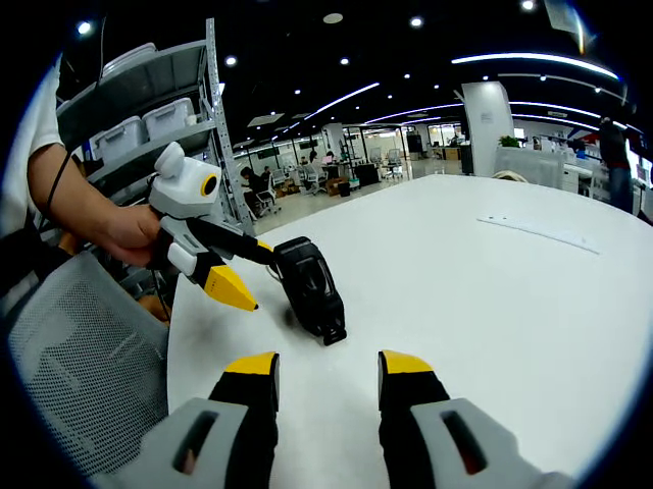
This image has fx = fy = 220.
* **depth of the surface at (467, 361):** 13 cm.
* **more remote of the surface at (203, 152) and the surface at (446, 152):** The surface at (446, 152).
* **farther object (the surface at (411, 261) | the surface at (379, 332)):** The surface at (411, 261).
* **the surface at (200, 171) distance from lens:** 19 cm.
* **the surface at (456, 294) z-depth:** 21 cm.
